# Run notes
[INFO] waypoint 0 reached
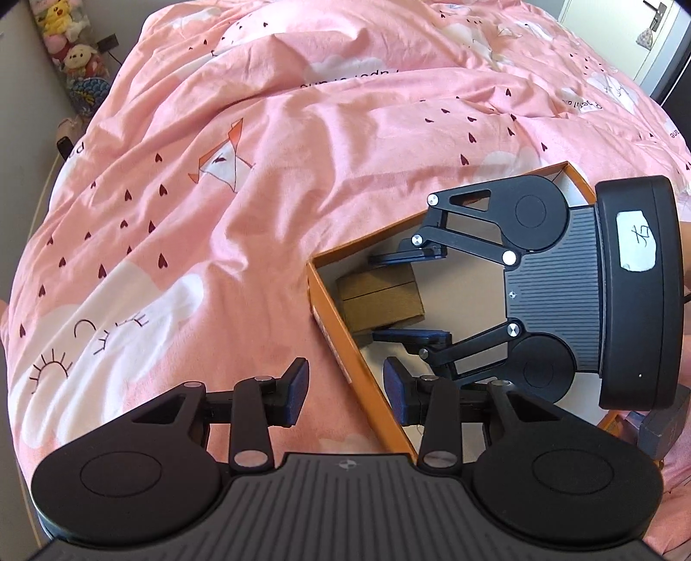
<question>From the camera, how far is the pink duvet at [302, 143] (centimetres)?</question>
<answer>33.9</answer>
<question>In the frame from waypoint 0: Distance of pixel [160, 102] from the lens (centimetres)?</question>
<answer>37.1</answer>
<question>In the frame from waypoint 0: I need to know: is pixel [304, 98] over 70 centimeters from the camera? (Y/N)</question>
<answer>N.</answer>
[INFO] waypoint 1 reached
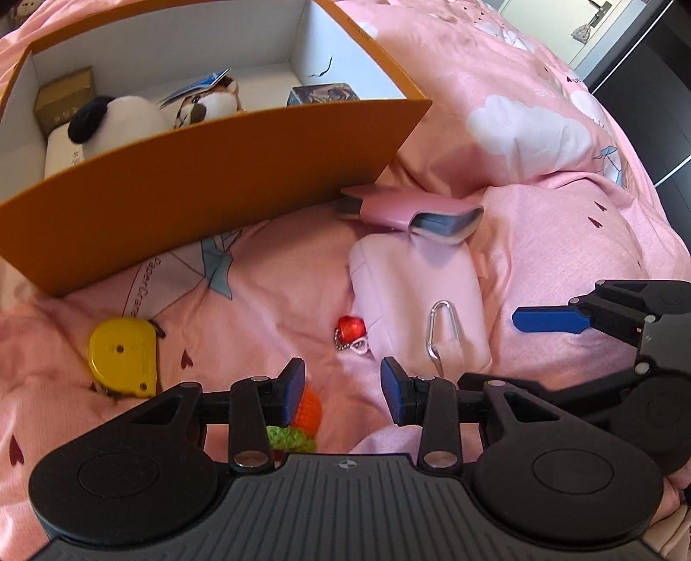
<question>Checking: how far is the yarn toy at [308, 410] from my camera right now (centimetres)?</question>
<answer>17.7</answer>
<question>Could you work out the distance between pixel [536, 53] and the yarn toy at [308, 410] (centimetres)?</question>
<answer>105.5</answer>
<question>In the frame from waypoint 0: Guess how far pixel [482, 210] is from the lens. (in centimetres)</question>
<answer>17.0</answer>
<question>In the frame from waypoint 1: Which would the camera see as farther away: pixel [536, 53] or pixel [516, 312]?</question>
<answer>pixel [536, 53]</answer>
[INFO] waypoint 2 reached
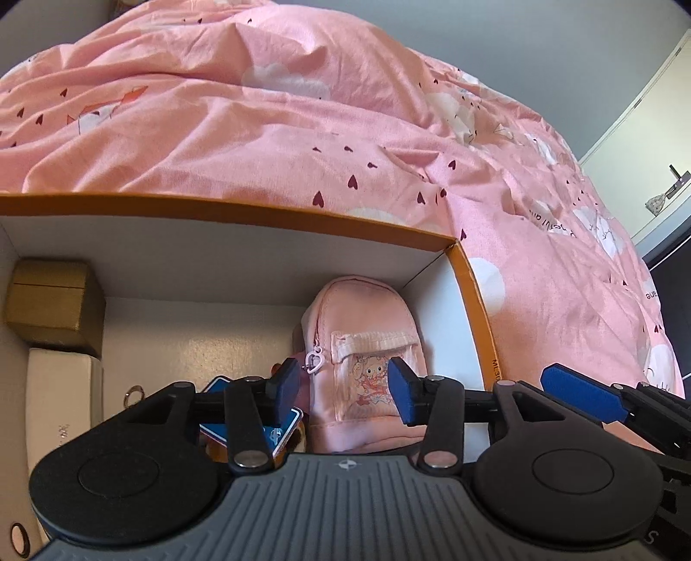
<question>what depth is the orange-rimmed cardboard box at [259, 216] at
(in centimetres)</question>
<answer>15.3</answer>
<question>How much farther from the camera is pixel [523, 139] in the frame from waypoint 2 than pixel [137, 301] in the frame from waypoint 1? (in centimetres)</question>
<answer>59.7</answer>
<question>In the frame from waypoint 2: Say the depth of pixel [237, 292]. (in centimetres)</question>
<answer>22.0</answer>
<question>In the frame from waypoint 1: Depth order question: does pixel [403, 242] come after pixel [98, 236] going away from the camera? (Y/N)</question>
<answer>Y.</answer>
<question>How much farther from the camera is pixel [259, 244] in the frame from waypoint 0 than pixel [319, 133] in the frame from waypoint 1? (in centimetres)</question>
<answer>12.2</answer>
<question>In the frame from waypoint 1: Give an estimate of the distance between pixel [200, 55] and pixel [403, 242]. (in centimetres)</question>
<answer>29.2</answer>
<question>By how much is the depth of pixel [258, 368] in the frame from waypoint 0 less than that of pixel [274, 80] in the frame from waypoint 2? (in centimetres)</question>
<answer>14.6</answer>
